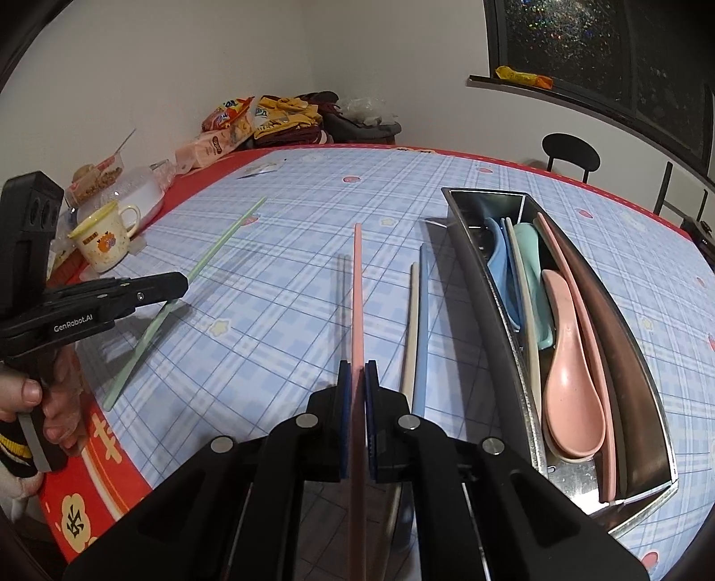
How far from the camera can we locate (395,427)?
7.7 cm

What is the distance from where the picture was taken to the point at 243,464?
0.211 feet

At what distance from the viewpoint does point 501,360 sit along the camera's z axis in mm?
121

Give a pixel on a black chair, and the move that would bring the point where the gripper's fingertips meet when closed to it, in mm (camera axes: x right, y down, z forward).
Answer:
(570, 154), offset (796, -567, 551)

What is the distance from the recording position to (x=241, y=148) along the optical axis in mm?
769

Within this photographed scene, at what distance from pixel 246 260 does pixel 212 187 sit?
0.33 meters

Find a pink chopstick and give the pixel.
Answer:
[357, 286]

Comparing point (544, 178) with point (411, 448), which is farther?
point (544, 178)

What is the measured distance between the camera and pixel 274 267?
24.1 cm

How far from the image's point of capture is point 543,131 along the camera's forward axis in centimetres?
80.3

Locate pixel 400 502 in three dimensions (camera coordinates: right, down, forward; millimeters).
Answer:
(21, 96, 101)

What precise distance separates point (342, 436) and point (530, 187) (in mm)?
434

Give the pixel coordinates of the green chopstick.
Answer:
(223, 241)

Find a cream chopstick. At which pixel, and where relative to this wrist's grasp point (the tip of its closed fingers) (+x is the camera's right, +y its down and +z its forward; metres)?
[410,322], offset (0.035, -0.020, 0.050)

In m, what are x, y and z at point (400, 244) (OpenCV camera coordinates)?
(0.041, -0.048, 0.246)

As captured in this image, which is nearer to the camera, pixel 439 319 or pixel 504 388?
pixel 504 388

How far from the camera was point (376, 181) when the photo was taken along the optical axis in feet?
1.21

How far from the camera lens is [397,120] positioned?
1.07 m

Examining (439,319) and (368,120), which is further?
(368,120)

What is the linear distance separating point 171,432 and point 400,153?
53.4 centimetres

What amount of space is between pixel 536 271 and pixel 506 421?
0.403 ft

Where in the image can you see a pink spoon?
[571, 393]

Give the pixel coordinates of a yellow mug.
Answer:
[104, 241]
